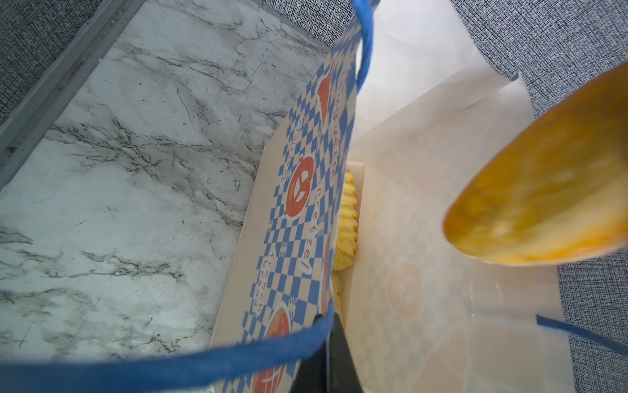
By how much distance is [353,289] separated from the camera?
273 millimetres

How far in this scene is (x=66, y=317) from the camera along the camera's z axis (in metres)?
0.218

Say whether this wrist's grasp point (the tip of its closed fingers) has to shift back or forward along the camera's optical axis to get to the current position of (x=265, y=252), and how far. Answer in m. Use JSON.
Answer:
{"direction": "forward", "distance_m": 0.083}

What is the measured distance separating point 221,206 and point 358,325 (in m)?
0.226

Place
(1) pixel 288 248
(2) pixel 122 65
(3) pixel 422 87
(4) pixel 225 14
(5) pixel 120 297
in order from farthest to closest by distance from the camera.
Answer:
(4) pixel 225 14 > (2) pixel 122 65 > (5) pixel 120 297 > (3) pixel 422 87 > (1) pixel 288 248

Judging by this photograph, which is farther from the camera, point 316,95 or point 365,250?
point 365,250

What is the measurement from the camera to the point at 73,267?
8.96 inches

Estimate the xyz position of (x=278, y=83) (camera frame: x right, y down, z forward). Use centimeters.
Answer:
(-7.7, -19.5, 39.5)

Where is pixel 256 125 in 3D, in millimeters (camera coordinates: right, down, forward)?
(-105, -110, 355)

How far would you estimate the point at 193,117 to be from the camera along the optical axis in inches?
12.38

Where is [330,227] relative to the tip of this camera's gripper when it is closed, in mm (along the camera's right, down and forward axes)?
(5, -39, 5)

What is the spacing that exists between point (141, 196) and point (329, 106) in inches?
10.68

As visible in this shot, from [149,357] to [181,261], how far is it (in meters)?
0.095

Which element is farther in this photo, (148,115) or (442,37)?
(148,115)

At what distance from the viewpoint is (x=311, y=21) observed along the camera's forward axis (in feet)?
1.593

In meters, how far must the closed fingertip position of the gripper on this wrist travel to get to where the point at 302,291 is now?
0.017

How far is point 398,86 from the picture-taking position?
187 millimetres

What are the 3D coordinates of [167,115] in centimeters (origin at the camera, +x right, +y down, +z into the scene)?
(-21.0, -10.7, 30.0)

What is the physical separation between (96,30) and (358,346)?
0.486m

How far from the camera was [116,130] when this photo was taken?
270 mm

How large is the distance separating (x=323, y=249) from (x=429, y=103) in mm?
164

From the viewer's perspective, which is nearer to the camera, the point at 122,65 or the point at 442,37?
the point at 442,37

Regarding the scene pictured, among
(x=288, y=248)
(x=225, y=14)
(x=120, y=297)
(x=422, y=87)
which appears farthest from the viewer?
(x=225, y=14)

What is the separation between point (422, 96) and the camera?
188 mm

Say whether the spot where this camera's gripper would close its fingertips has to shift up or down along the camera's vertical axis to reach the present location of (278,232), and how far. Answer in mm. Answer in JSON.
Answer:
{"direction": "up", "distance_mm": 28}

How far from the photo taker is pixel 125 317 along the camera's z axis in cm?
23.7

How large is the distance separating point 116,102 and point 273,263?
302 mm
